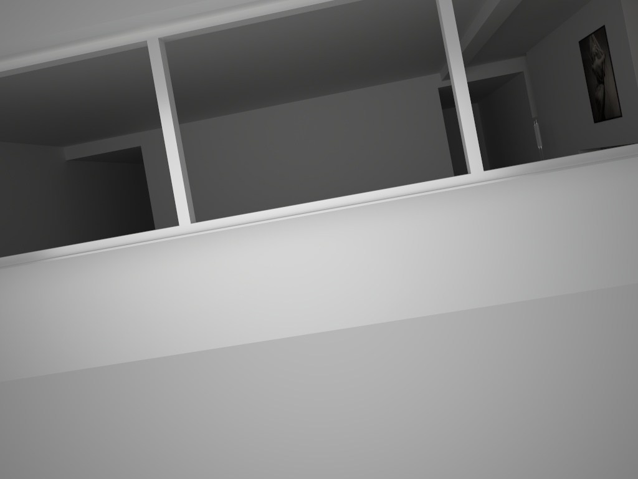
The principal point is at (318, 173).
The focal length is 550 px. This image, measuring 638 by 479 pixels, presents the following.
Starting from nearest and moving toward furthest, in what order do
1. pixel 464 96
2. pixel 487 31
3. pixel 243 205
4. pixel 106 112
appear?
pixel 464 96
pixel 487 31
pixel 106 112
pixel 243 205

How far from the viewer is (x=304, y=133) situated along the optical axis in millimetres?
9331

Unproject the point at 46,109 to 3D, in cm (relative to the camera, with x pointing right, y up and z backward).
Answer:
(-326, 77, -655)

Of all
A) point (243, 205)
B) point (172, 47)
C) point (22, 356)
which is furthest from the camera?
point (243, 205)

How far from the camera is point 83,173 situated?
10.2 meters

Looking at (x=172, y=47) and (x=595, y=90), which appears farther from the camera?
(x=595, y=90)

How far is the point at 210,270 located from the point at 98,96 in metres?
3.37

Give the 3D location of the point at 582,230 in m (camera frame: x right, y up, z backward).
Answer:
(1.79, -0.39, -3.73)

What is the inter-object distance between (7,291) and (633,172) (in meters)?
4.58

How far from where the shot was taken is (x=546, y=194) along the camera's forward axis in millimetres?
3754

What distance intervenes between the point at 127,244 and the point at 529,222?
2.72m

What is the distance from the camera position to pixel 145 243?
371cm

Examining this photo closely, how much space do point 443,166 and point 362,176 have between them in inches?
52.8

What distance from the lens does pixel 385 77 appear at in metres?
8.60

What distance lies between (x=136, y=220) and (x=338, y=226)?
9219 millimetres

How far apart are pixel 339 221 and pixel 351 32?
247 cm

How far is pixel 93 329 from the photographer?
4.08 metres

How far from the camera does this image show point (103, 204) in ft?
35.4

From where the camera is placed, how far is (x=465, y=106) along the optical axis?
350 centimetres

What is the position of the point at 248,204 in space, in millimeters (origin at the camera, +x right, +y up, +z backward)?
(-1204, -537, -9424)

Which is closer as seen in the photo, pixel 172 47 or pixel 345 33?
pixel 172 47

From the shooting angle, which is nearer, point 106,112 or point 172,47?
point 172,47

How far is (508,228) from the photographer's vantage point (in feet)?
12.4
